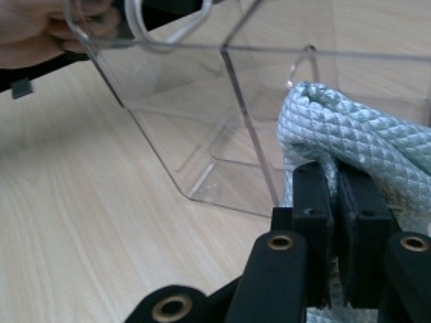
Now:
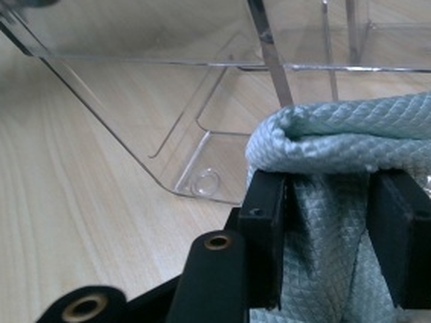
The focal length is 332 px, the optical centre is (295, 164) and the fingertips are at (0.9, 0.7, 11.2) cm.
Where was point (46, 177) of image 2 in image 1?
[57, 227]
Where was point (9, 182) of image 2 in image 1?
[26, 232]
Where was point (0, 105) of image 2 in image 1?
[13, 169]
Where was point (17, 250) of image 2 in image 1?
[36, 286]
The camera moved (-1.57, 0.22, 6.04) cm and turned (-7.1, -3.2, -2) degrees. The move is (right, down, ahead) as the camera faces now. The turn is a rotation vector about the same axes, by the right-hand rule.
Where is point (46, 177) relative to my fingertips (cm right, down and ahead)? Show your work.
In image 1: (57, 227)
Lens distortion: small
Without the rotation = (57, 227) rotated by (7.1, 3.2, 2) degrees = (86, 176)
Shift in x = 86 - 46 = 40 px
Pixels from centre = 86 - 295 = -209 px
Depth = (focal length × move right - pixels from centre × move ahead) / shift = (332 × (-1.57) - (-209) × 6.04) / 40 = (-521.24 - (-1262.36)) / 40 = 741.12 / 40 = 18.5 cm
Right of the camera = (x - centre x) × depth / focal length = (46 - 295) × 18.5 / 332 = -13.9 cm
Down from the camera = (y - centre y) × depth / focal length = (177 - 164) × 18.5 / 332 = 0.7 cm
Offset = (right, down, depth) - fingertips = (-13.9, 0.7, 18.5) - (0.9, 0.7, 11.2) = (-14.8, 0.0, 7.3) cm
Would closing now pinch that exact spot? no
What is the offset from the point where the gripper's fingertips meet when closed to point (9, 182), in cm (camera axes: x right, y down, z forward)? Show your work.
In image 1: (26, 232)
Lens distortion: small
Without the rotation = (26, 232) rotated by (7.1, 3.2, 2) degrees = (58, 180)
Shift in x = 58 - 9 = 49 px
Pixels from centre = 58 - 295 = -237 px
Depth = (focal length × move right - pixels from centre × move ahead) / shift = (332 × (-1.57) - (-237) × 6.04) / 49 = (-521.24 - (-1431.48)) / 49 = 910.24 / 49 = 18.6 cm
Right of the camera = (x - centre x) × depth / focal length = (9 - 295) × 18.6 / 332 = -16.0 cm
Down from the camera = (y - centre y) × depth / focal length = (182 - 164) × 18.6 / 332 = 1.0 cm
Offset = (right, down, depth) - fingertips = (-16.0, 1.0, 18.6) - (0.9, 0.7, 11.2) = (-16.9, 0.3, 7.4) cm
Would closing now pinch that exact spot? no
